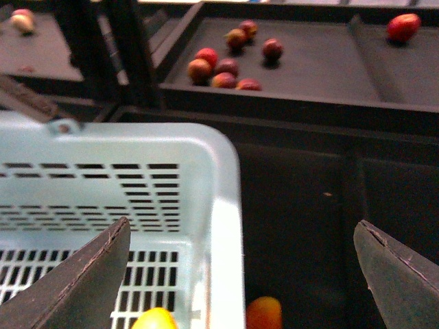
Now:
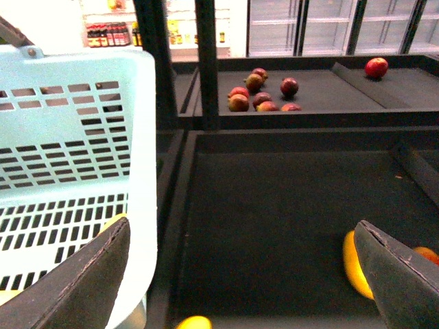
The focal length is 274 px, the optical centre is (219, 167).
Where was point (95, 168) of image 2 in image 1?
[137, 225]
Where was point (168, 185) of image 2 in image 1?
hidden
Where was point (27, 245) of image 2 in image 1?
hidden
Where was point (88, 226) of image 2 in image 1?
[125, 291]
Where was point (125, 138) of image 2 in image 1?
[176, 208]
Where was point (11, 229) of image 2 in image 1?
hidden
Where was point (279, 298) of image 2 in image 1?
out of view
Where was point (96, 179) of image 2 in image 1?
[136, 233]
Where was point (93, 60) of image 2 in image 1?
[147, 143]
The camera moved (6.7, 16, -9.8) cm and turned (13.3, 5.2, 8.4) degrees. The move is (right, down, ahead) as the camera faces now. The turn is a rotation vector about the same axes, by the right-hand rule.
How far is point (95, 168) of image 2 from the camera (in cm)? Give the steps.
In image 1: (137, 225)
Lens distortion: small
Corrected for the turn = (137, 225) rotated by (-13.3, -5.2, -8.4) degrees = (116, 315)
Parallax in y = 315 − 168 = 147 px
Pixels from centre = 315 − 167 = 148 px
Depth = (focal length × move down − pixels from centre × move ahead) / parallax = (274 × 16 − 148 × (-9.8)) / 147 = (4384 − (-1450.4)) / 147 = 5834.4 / 147 = 39.7 cm
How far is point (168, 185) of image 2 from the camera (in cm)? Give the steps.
In image 1: hidden, so can't triangulate
Depth ≈ 65.6 cm
